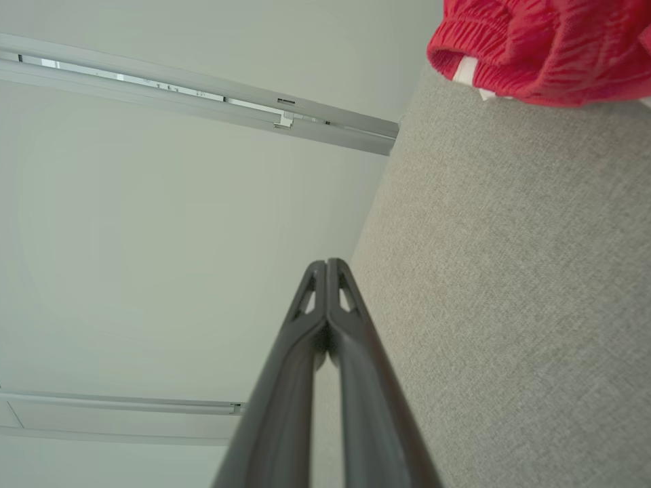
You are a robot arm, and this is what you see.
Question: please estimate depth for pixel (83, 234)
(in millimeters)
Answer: 683

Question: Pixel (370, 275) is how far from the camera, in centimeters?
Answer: 37.5

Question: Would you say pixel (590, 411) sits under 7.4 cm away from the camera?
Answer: No

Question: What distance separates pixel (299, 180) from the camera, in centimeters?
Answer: 66.1

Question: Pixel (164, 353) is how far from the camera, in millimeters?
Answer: 889

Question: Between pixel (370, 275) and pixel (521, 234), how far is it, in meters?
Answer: 0.207

